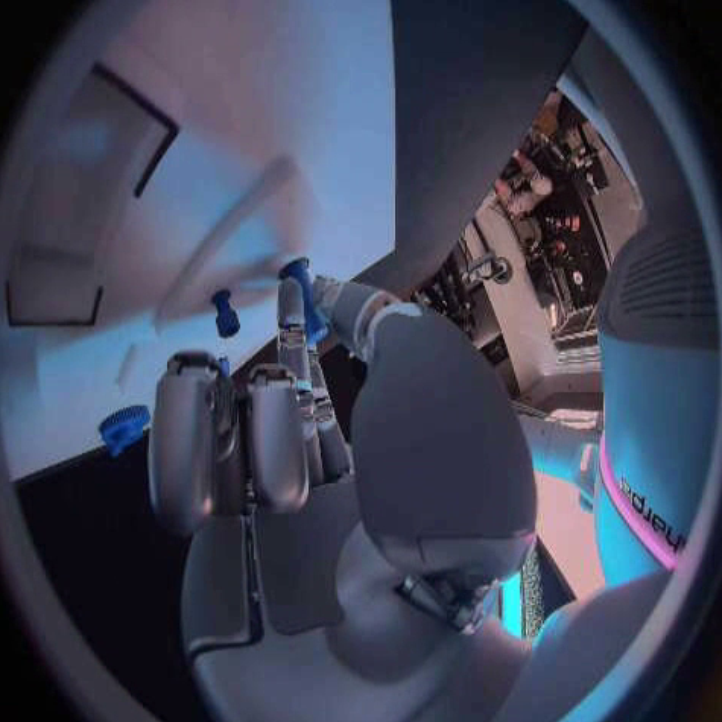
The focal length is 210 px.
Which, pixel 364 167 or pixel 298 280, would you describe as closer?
pixel 364 167

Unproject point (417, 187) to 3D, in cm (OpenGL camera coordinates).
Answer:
(4.4, 10.8, -13.5)

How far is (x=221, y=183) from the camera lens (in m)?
0.054

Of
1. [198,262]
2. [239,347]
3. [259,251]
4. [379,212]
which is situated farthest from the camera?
[239,347]

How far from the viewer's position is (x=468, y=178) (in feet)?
0.507

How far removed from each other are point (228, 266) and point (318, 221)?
0.056 m

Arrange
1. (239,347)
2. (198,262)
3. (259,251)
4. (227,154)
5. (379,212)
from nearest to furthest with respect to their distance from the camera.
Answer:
(227,154) < (198,262) < (259,251) < (379,212) < (239,347)

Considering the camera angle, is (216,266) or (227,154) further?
(216,266)

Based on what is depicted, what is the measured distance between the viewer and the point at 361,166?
0.296 feet

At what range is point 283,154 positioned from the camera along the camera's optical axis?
2.44 inches

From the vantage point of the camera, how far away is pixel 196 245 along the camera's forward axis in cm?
6.8

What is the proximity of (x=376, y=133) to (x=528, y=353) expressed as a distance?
325.7cm

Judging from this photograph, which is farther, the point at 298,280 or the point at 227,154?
the point at 298,280

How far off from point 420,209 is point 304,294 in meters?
0.130

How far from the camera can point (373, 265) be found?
0.760 ft

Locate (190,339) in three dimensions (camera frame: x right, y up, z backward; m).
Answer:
(-0.122, 0.012, -0.117)

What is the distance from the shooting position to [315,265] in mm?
152

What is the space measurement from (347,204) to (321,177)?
31 mm

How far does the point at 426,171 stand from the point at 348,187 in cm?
6.6

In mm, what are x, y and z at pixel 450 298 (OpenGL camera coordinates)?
(260, 144, -550)

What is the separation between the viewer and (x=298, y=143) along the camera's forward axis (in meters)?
0.062

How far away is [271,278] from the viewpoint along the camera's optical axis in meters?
0.130

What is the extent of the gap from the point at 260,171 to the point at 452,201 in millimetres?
203
